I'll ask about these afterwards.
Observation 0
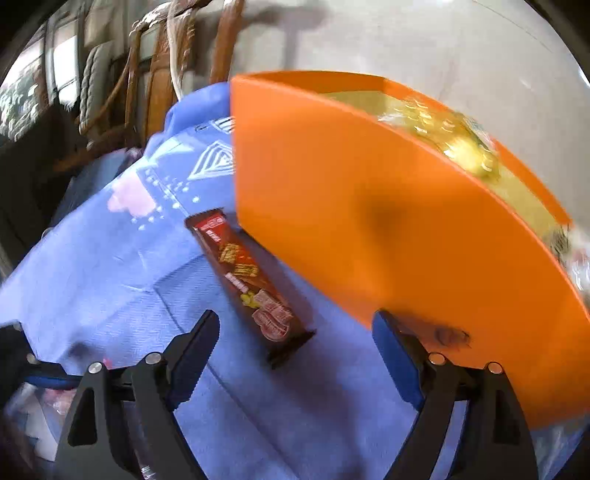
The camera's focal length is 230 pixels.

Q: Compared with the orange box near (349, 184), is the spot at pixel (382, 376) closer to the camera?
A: no
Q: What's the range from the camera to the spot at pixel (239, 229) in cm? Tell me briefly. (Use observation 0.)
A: The depth is 18.6 centimetres.
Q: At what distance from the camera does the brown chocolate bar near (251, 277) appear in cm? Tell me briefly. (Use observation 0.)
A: 15.0 centimetres.
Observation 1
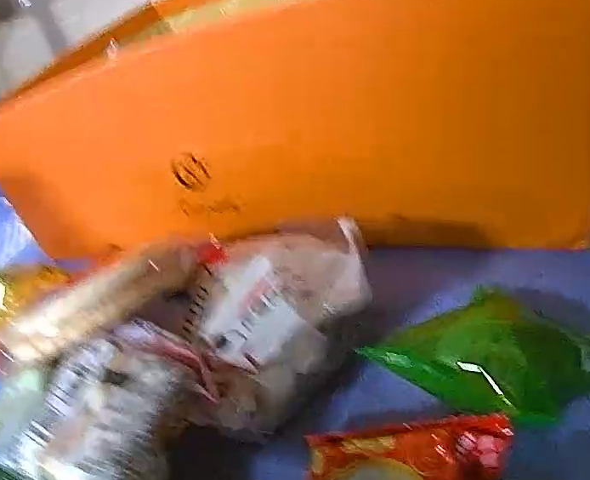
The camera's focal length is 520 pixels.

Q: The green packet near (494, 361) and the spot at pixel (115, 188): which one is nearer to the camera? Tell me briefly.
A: The green packet near (494, 361), it seems.
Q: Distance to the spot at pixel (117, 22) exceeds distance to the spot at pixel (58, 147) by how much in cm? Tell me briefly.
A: That's about 13.3 centimetres.
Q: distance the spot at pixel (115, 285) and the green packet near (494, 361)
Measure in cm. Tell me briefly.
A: The distance is about 11.8 centimetres.
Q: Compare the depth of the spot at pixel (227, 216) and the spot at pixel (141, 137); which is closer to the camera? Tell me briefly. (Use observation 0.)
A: That's the spot at pixel (227, 216).
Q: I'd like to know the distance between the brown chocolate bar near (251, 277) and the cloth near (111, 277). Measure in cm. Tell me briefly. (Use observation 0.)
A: The distance is about 12.4 centimetres.
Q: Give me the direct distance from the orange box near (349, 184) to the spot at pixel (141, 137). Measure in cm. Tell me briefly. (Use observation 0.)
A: approx 80.4 centimetres
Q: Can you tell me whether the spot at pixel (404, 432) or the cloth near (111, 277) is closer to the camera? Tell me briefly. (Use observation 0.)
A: It's the spot at pixel (404, 432).
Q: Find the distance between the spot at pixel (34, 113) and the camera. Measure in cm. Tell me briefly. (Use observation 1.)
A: The depth is 24.6 centimetres.
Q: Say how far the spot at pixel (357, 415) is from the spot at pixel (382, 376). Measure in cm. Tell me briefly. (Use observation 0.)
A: approx 3.2 centimetres
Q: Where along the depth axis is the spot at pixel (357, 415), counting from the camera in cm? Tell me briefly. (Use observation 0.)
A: The camera is 11.0 centimetres from the spot at pixel (357, 415).
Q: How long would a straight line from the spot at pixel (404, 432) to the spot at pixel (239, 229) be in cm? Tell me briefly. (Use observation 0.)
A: The distance is about 20.2 centimetres.
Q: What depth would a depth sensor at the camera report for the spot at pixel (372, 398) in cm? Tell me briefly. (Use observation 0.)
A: It's roughly 11.7 centimetres from the lens.
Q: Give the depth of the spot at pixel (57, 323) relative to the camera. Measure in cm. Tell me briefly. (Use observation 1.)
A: Estimated at 15.5 centimetres.
